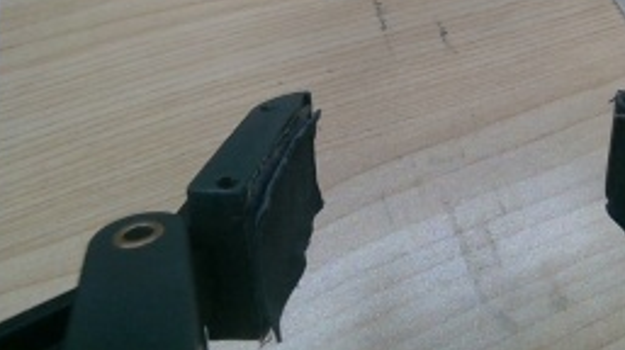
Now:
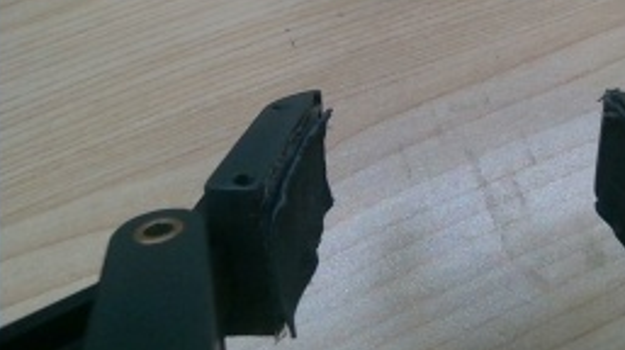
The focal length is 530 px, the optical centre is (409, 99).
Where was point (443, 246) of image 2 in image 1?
[421, 289]
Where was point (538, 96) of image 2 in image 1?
[509, 151]
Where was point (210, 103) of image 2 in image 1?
[204, 149]
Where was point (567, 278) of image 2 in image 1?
[534, 320]
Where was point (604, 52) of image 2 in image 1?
[568, 113]
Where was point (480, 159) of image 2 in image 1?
[456, 208]
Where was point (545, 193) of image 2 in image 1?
[515, 241]
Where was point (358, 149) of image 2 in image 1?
[344, 196]
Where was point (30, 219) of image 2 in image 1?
[19, 257]
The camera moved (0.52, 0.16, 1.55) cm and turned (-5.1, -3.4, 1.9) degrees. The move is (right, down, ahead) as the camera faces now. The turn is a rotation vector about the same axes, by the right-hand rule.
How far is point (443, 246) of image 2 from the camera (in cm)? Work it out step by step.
Same point in image 1: (421, 289)
Lens distortion: small
Corrected for the turn = (421, 289) rotated by (5.1, 3.4, -1.9) degrees = (457, 237)
Disparity in x = 457 − 443 = 14 px
Pixels from centre = 457 − 409 = 48 px
Depth = (focal length × move right − pixels from centre × move ahead) / disparity = (530 × 0.52 − 48 × 1.55) / 14 = (275.6 − 74.4) / 14 = 201.2 / 14 = 14.4 cm
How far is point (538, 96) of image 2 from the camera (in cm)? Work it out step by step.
Same point in image 1: (509, 151)
Lens distortion: small
Corrected for the turn = (509, 151) rotated by (5.1, 3.4, -1.9) degrees = (542, 100)
Disparity in x = 542 − 538 = 4 px, too small to triangulate
Estimated depth ≈ 16.2 cm
